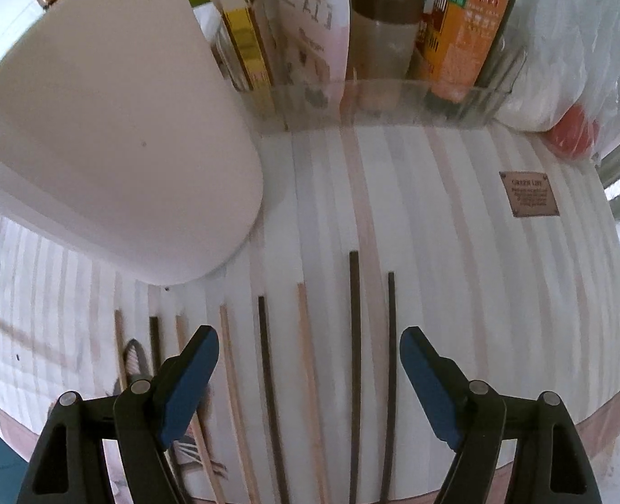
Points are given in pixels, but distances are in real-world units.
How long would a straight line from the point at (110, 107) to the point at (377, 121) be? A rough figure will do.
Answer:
About 9 inches apart.
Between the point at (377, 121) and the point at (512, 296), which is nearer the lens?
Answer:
the point at (512, 296)
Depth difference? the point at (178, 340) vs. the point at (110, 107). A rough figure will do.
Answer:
I'd say 6 inches.
